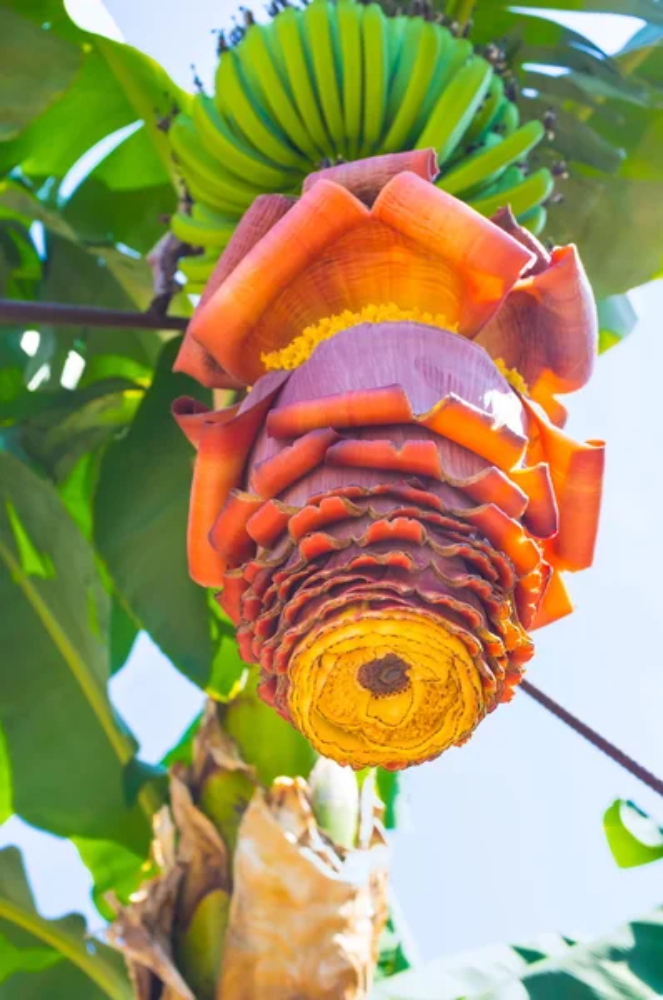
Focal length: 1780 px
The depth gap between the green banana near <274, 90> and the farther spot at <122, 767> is 0.25 metres.
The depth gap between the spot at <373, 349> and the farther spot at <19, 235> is 0.67 metres.
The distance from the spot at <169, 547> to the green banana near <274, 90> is 0.35 metres.
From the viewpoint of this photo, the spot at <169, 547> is 1.22 metres away.
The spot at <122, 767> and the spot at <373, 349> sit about 0.56 metres from each other.
